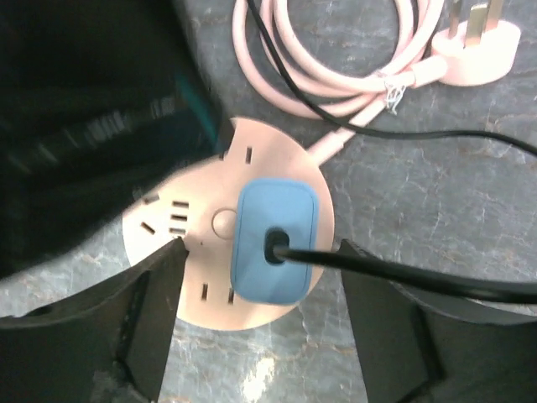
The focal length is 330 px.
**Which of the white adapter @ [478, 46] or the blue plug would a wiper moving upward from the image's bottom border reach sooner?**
the blue plug

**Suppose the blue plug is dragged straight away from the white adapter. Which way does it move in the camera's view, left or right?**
left

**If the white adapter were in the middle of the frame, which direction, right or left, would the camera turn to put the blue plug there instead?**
left

